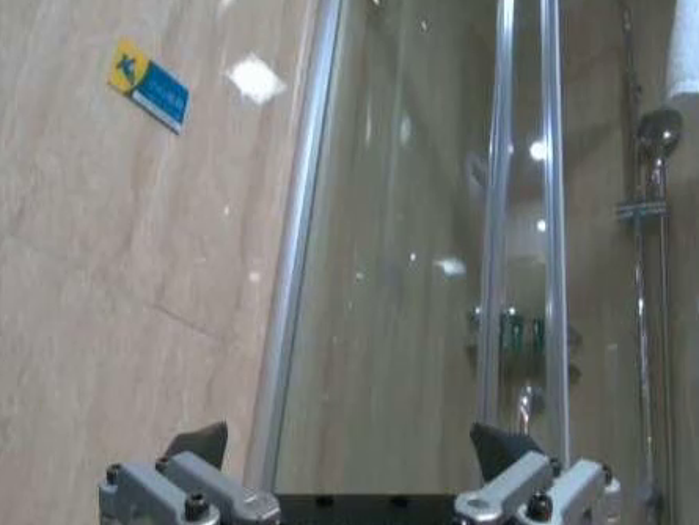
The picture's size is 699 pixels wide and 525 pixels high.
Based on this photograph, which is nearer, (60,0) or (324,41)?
(60,0)

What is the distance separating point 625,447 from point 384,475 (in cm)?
82.5

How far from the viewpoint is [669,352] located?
3.927ft

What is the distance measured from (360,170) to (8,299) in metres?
0.542

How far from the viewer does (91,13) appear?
688mm

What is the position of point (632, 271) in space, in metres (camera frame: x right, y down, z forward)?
(0.699, 0.015, 1.307)

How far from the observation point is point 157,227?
2.374 feet

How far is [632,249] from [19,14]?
133.8 centimetres

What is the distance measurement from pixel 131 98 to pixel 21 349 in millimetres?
299

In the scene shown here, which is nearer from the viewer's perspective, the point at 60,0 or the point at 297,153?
the point at 60,0

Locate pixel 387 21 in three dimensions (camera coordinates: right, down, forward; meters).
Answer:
(0.069, -0.346, 0.984)

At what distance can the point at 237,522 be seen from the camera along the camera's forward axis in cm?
11.9

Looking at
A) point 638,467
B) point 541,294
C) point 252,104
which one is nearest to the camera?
point 541,294

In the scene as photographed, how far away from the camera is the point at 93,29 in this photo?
688 millimetres

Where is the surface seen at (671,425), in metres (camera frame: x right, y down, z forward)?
(0.705, 0.268, 1.158)

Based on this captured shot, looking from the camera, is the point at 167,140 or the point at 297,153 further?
the point at 297,153

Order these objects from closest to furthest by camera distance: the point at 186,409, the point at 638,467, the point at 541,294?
the point at 541,294, the point at 186,409, the point at 638,467

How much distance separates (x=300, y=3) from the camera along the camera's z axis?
3.318ft

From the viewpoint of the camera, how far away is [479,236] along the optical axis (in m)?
0.665

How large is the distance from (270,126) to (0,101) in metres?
0.425

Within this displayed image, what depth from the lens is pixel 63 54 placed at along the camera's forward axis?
0.653m

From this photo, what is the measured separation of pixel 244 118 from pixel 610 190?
1025mm

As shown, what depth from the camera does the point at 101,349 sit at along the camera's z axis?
644 millimetres
